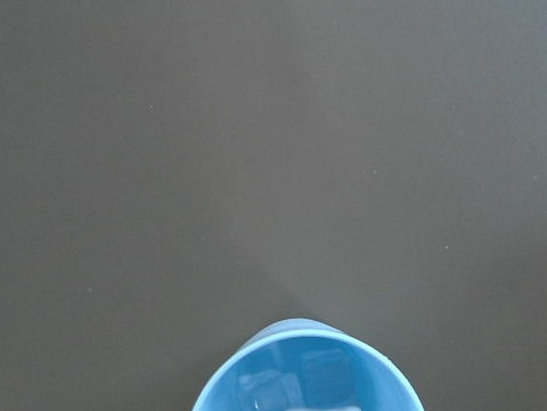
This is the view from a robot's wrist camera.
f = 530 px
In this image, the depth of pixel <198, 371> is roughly 9.7 inches.
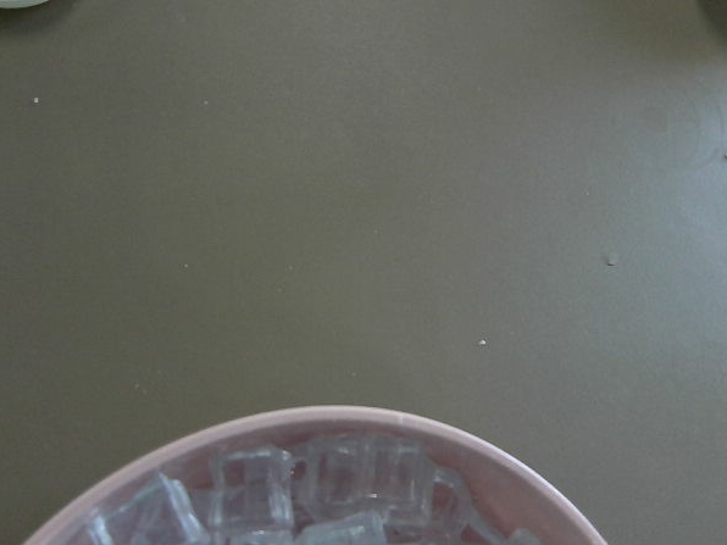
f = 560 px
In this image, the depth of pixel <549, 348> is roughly 10.6 inches.
